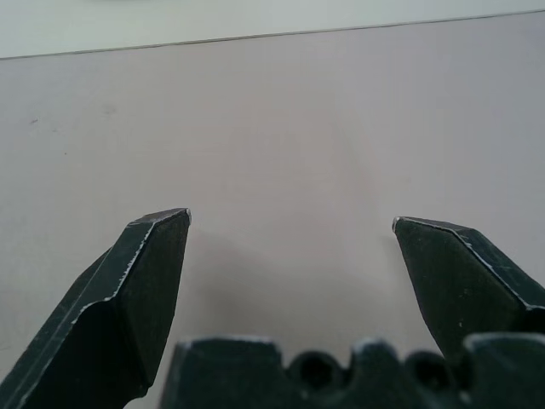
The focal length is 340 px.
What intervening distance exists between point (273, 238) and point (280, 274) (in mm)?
15

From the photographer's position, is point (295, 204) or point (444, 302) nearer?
point (444, 302)

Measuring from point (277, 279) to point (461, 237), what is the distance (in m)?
0.054

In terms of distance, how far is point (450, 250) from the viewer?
0.075 meters

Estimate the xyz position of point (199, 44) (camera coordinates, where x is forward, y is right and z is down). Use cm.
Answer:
(18.5, -3.8, -8.8)

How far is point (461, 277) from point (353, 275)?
0.038m

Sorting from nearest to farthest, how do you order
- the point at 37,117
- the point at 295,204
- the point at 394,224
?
1. the point at 394,224
2. the point at 295,204
3. the point at 37,117

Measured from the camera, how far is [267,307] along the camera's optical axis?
3.89 inches

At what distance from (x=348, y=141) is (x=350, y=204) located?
0.036 meters

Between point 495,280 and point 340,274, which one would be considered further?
point 340,274

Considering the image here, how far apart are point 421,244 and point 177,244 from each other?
2.50 inches

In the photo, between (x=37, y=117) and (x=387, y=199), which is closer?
(x=387, y=199)

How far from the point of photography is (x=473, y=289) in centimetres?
6.8

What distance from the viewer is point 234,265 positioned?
0.356 ft

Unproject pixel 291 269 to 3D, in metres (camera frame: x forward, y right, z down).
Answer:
(0.109, 0.008, 0.021)

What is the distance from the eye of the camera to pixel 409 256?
0.305ft

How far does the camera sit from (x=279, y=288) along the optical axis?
10.4 cm

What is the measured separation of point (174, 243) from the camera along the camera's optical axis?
0.086 m

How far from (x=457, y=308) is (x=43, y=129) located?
0.581 ft

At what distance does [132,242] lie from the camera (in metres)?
0.069

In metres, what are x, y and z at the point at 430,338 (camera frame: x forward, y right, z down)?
(0.093, 0.045, 0.038)

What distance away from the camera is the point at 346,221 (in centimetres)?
12.2

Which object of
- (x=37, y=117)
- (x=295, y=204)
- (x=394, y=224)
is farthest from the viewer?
(x=37, y=117)
